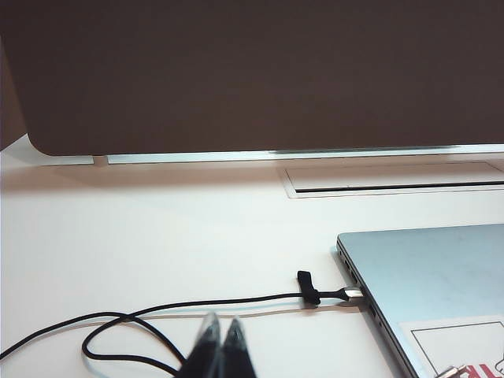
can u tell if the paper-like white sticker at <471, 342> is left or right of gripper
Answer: right
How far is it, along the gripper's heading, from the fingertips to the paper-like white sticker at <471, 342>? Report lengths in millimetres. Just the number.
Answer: 117
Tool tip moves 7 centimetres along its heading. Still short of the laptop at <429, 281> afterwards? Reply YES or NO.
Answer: YES
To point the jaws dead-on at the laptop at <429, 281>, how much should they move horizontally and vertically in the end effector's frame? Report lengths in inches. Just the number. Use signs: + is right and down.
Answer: 6.5, 6.1
